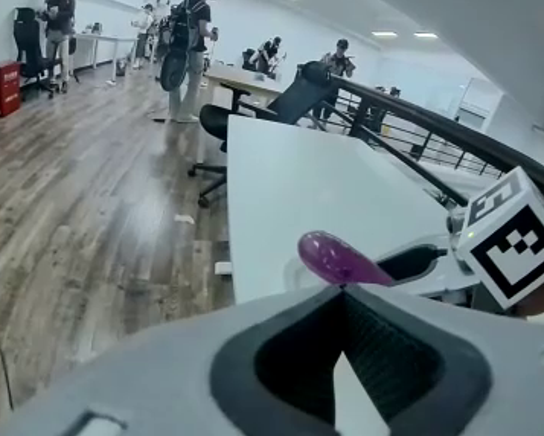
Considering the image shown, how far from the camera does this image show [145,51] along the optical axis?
184.01 inches

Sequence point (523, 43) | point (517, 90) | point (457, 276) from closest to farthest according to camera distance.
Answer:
point (457, 276)
point (523, 43)
point (517, 90)

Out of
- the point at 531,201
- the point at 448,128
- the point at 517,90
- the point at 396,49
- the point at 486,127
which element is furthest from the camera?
the point at 396,49

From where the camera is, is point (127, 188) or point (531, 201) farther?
point (127, 188)

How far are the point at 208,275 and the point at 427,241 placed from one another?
1133mm

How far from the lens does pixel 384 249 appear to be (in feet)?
1.257

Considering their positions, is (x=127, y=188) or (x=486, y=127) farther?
(x=486, y=127)

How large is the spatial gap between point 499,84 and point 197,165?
5485 millimetres

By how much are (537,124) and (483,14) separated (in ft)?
17.563

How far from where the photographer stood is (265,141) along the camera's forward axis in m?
0.690

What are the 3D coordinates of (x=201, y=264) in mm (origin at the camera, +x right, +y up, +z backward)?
(-365, -242, -1244)

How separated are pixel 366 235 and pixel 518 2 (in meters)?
3.829

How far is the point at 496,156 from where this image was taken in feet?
1.458

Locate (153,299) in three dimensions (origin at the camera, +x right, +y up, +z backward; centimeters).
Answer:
(-54.1, -37.0, -104.4)

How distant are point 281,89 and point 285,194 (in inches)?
69.85

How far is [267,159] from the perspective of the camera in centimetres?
58.5

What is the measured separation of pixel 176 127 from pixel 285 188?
2.522m

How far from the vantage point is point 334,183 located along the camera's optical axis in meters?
0.555

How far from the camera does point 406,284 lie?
18.1 cm

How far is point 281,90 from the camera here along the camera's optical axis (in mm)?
1834

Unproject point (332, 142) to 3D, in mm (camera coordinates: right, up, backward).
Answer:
(228, 292, -836)

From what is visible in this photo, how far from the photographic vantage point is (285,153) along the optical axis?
0.647m

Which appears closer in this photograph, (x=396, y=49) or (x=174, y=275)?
(x=174, y=275)
